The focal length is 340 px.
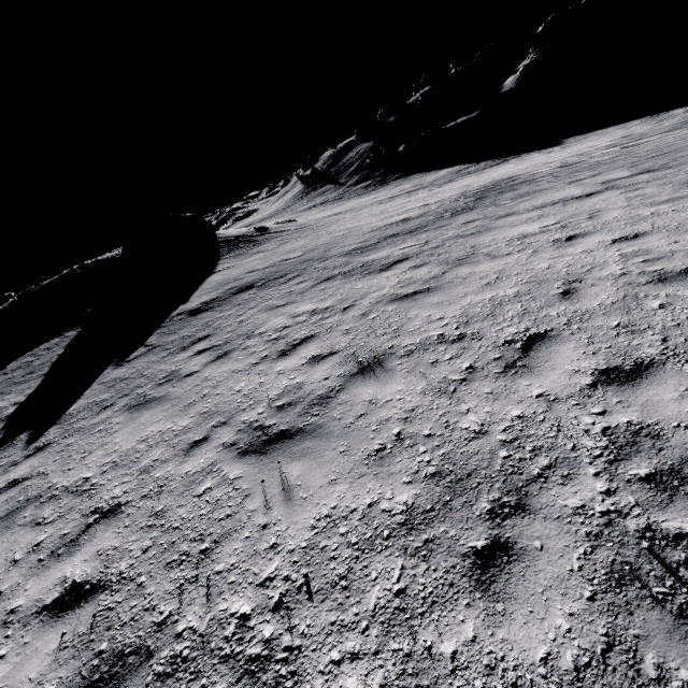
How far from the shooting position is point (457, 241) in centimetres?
951

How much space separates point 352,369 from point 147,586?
11.2 feet

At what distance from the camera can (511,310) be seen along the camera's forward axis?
5.16 m

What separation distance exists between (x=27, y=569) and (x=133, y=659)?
2437 millimetres

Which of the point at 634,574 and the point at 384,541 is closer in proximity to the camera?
the point at 634,574

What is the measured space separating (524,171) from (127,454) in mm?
23405

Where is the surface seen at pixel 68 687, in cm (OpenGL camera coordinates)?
(-213, -265, -265)

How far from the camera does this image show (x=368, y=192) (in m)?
44.9

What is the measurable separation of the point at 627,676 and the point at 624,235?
6.82 meters

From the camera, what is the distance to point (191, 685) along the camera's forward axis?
7.77 ft

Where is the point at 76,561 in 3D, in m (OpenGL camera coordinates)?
(-2.96, -2.41, -3.81)

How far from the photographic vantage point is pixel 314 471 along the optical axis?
3.72m

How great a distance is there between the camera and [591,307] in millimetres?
4504

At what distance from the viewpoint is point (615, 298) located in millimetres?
4516

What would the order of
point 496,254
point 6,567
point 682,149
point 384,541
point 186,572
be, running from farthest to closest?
point 682,149 > point 496,254 > point 6,567 > point 186,572 > point 384,541

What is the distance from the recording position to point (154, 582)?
321cm

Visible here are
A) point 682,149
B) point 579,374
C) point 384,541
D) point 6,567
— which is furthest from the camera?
point 682,149

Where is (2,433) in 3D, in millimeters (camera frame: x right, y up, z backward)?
(-8542, -2247, -8609)

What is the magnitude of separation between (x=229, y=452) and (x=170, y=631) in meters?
2.02

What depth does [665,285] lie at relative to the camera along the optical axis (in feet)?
14.4

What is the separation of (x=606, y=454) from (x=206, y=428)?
4.95m

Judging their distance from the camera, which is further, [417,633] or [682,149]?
[682,149]

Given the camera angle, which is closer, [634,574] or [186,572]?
[634,574]
